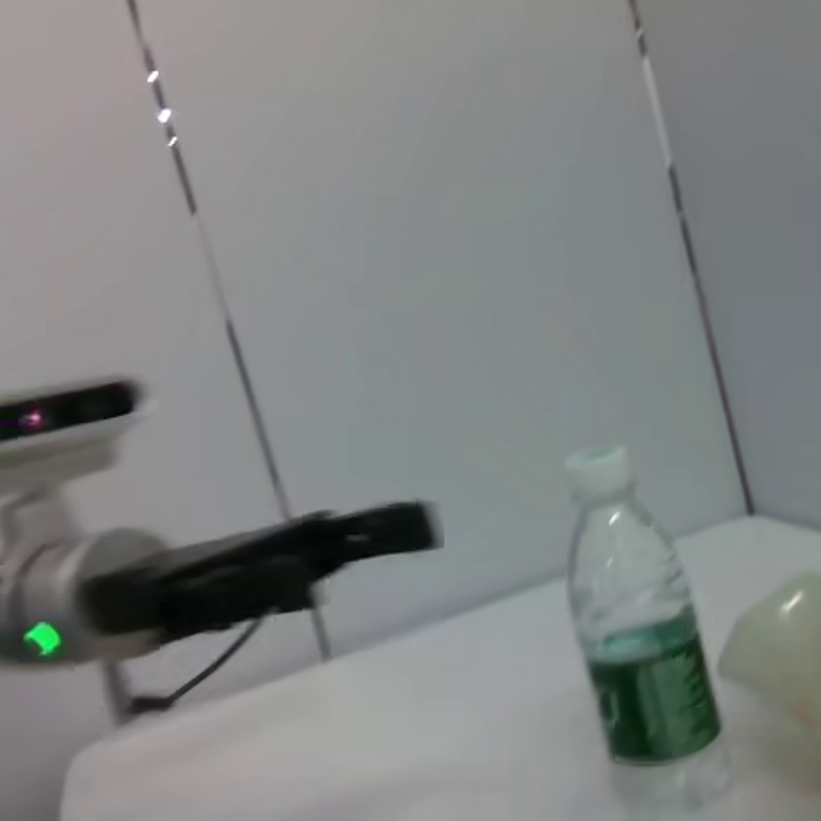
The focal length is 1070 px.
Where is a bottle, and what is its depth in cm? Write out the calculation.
Location: (631, 599)
Edge pixels: (579, 644), (695, 616)
Size in pixels = sqrt((695 - 579)^2 + (644 - 616)^2) = 119 px
Actual size: about 5.7 cm
Distance from the camera = focal length * actual size / size in pixels = 1070 * 5.7 / 119 = 51.3 cm
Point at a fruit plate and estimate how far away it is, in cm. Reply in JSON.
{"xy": [784, 651], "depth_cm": 59.0}
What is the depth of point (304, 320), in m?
0.85
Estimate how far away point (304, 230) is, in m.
0.85
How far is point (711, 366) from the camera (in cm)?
97.4
